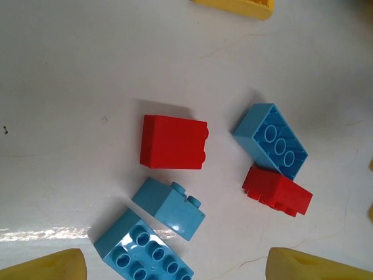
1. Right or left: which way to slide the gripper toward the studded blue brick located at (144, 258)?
Left, judging by the image.
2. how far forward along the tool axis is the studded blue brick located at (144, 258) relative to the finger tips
About 52 mm along the axis.
